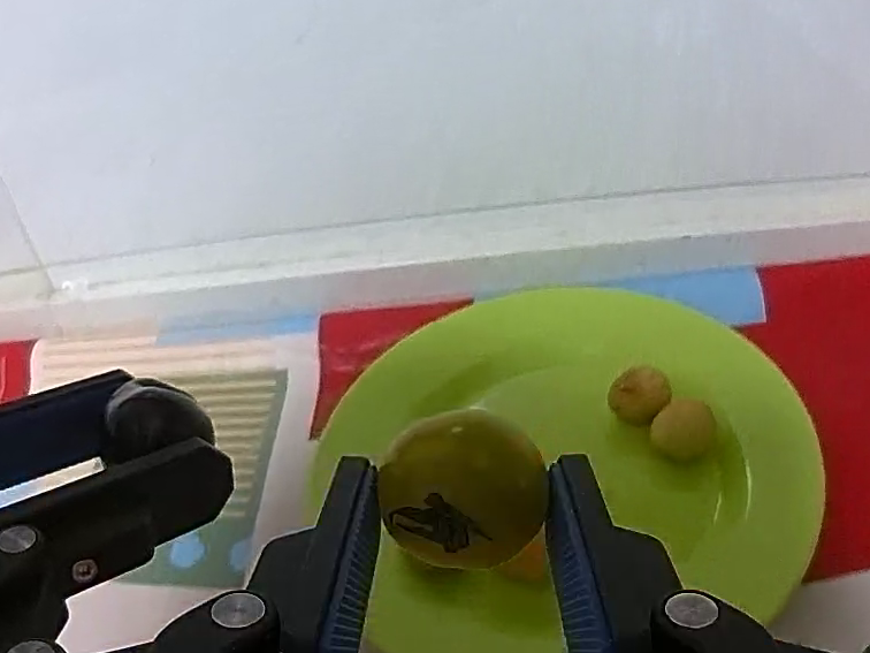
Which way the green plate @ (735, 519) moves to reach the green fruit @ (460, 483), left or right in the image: left.
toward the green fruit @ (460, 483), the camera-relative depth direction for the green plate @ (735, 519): closer
